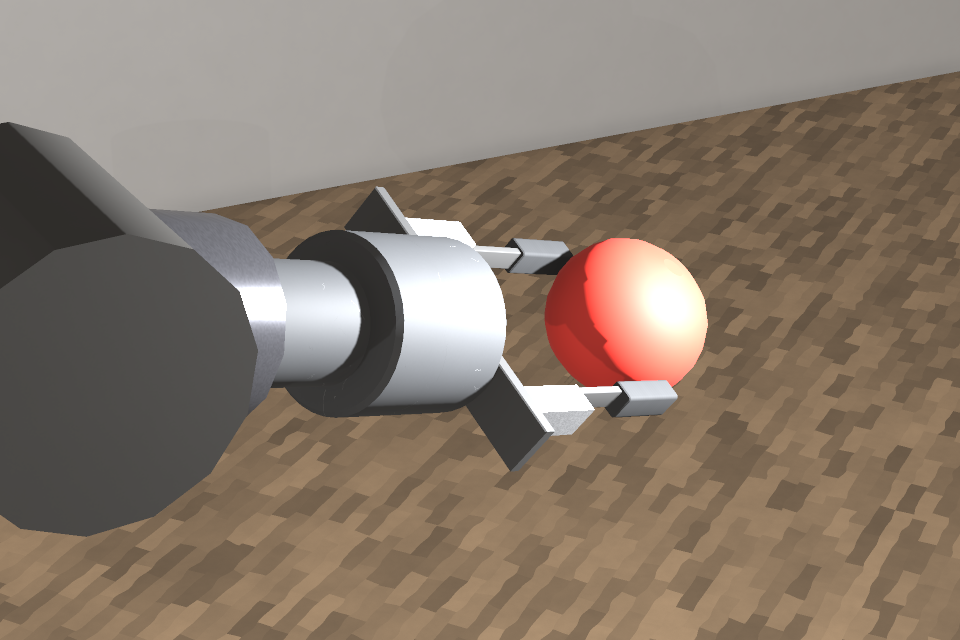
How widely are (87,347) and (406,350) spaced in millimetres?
160

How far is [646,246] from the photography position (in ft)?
2.714

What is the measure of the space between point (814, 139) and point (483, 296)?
3.042m

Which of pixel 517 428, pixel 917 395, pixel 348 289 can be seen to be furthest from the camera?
pixel 917 395

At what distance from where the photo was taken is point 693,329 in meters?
0.816

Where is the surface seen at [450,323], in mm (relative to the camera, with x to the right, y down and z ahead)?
(-11, 1, 694)

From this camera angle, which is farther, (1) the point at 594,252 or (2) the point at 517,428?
(1) the point at 594,252

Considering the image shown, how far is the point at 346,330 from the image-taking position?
66.7cm

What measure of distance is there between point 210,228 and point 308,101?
2.742 meters

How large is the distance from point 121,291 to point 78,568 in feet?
6.032

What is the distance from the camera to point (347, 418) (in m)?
2.653

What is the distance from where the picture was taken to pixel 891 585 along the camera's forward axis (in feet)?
7.519

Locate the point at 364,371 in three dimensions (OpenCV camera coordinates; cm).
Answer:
(-4.2, 1.9, 68.3)

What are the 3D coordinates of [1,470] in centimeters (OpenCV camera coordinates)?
(-13.9, 4.4, 54.4)

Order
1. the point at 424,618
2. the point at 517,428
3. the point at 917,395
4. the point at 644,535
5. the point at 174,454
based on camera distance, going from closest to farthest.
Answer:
the point at 174,454 → the point at 517,428 → the point at 424,618 → the point at 644,535 → the point at 917,395

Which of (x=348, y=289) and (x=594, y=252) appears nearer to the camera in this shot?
(x=348, y=289)

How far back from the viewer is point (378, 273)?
2.227 feet

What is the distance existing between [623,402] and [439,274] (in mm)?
128

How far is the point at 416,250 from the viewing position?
2.295ft

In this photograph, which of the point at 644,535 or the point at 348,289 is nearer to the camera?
the point at 348,289

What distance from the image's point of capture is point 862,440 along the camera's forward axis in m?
2.609

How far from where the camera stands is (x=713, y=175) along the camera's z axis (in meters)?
3.490
